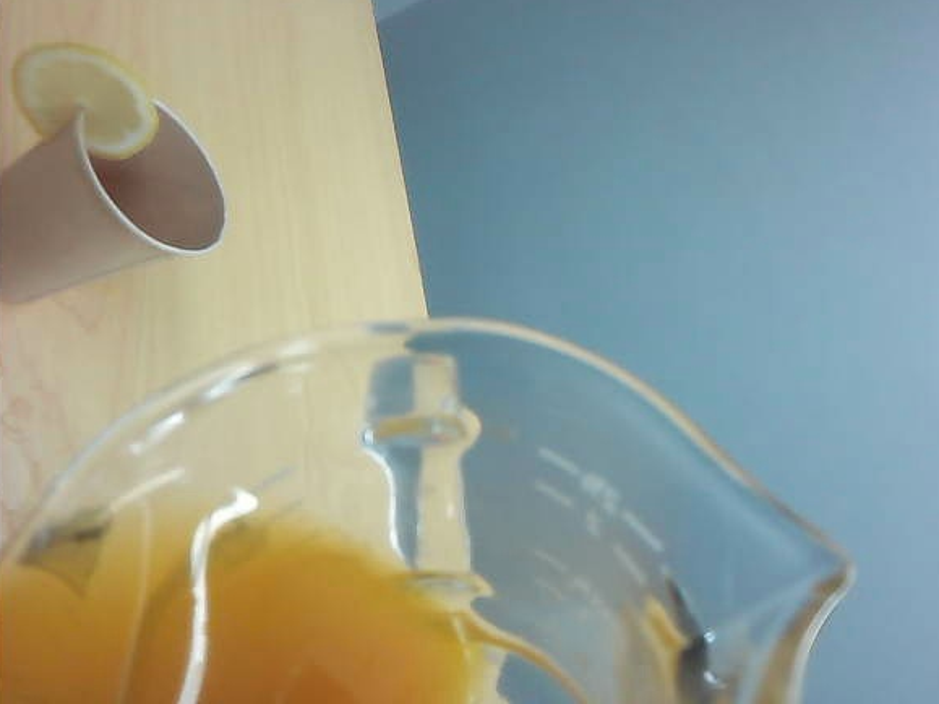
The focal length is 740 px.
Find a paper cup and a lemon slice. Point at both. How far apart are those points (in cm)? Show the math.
Paper cup: pixel (78, 218), depth ≈ 28.4 cm
Lemon slice: pixel (60, 80), depth ≈ 26.8 cm
Difference in the image plane ≈ 4.8 cm
Depth difference = 28.4 − 26.8 = 1.6 cm
Distance = √(difference in the image plane² + depth difference²) = √(4.8² + 1.6²) = 5.1 cm
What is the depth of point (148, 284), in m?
0.411
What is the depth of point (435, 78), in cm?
230.7
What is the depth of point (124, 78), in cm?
27.3
